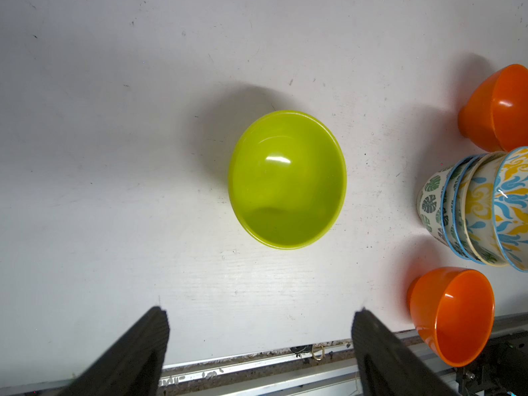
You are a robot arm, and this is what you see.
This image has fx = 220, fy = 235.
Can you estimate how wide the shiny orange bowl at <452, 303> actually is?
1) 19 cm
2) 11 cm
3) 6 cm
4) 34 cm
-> 2
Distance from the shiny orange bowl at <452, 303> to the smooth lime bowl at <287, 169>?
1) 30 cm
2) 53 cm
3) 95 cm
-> 1
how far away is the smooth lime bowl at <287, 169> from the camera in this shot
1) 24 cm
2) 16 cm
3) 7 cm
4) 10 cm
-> 1
